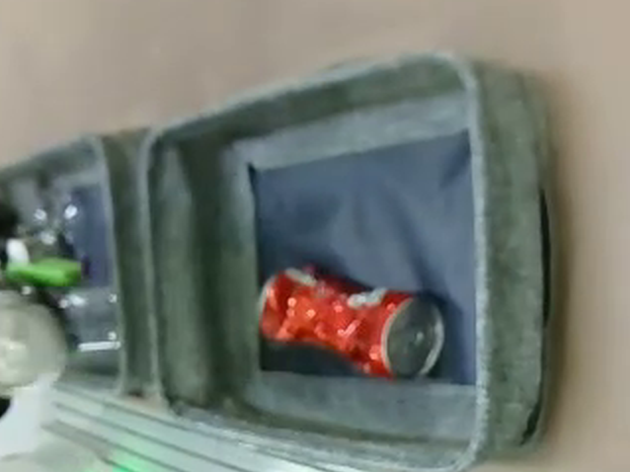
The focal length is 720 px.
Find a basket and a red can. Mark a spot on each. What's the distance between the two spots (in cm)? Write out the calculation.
Basket: pixel (514, 269), depth: about 35.4 cm
Red can: pixel (348, 318), depth: about 43.8 cm
Gap across the image: about 8.3 cm
Depth gap = 43.8 - 35.4 = 8.4 cm
Distance = sqrt(gap across the image^2 + depth gap^2) = sqrt(8.3^2 + 8.4^2) = 11.8 cm
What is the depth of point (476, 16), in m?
0.41
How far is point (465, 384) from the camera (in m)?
0.43
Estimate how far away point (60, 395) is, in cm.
116.9
